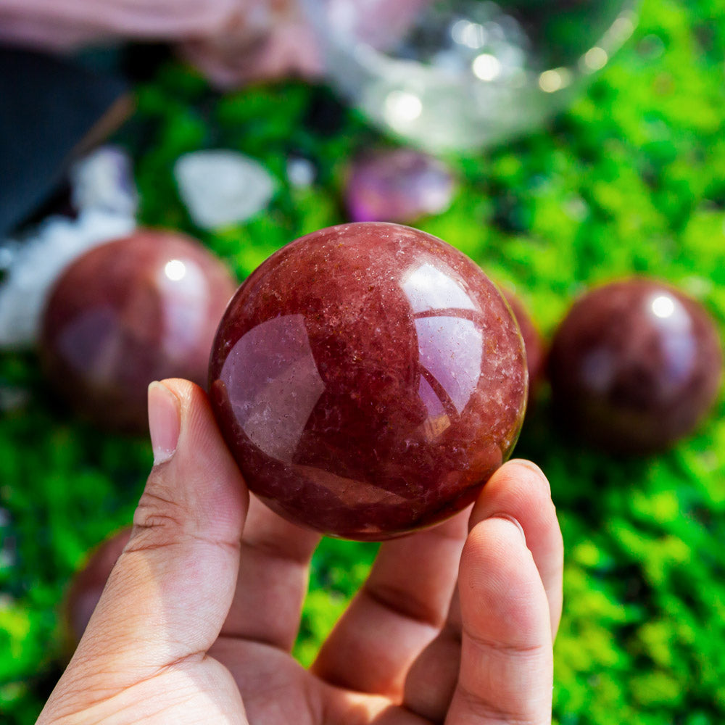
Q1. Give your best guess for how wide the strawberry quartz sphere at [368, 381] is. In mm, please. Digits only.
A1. 58

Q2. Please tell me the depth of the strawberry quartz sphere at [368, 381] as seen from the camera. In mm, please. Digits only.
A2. 209

